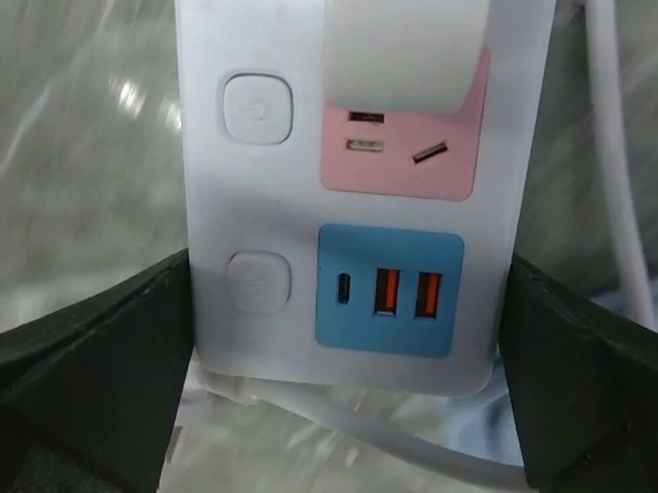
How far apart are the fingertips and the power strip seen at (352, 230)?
My estimate: 31 millimetres.

